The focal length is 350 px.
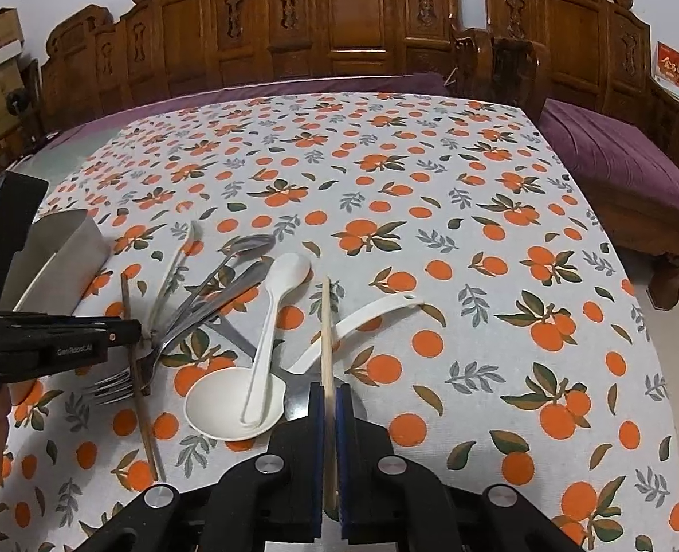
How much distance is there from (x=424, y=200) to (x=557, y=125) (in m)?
0.665

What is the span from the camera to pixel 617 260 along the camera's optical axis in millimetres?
272

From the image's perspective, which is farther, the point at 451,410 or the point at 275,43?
the point at 275,43

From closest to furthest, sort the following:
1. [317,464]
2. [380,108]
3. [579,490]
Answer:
[317,464] → [579,490] → [380,108]

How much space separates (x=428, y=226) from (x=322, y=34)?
113.0 centimetres

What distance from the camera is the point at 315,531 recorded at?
0.205 ft

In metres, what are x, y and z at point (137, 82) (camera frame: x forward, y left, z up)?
(1.240, 0.898, 0.906)

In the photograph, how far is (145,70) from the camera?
47.53 inches

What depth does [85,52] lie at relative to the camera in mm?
1160

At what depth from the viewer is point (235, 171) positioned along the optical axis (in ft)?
1.366

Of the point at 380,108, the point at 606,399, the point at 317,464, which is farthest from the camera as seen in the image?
the point at 380,108

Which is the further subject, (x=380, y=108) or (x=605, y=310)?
(x=380, y=108)

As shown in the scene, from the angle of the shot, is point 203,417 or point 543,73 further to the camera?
point 543,73

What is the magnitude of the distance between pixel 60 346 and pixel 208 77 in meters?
1.419

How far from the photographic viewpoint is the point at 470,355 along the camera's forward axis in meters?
0.218

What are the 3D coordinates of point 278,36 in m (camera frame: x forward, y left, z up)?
(1.087, 0.216, 0.904)

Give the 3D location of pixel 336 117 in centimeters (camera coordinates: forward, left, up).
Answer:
(52.0, 0.4, 25.2)

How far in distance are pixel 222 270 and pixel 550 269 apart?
284mm

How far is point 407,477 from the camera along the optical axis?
71 mm

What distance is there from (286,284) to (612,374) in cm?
25.8

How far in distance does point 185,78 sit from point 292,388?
4.879ft

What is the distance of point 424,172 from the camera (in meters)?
0.381

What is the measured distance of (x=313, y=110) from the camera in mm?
555
